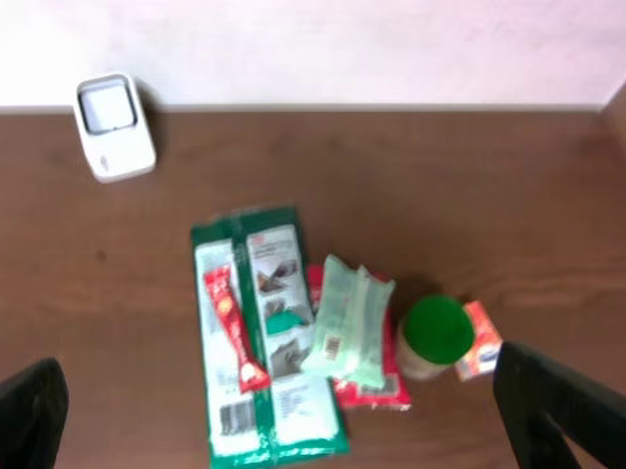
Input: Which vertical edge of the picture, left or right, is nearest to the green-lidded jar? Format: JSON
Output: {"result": "right"}
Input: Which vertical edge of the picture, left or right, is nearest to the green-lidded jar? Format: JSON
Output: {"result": "right"}
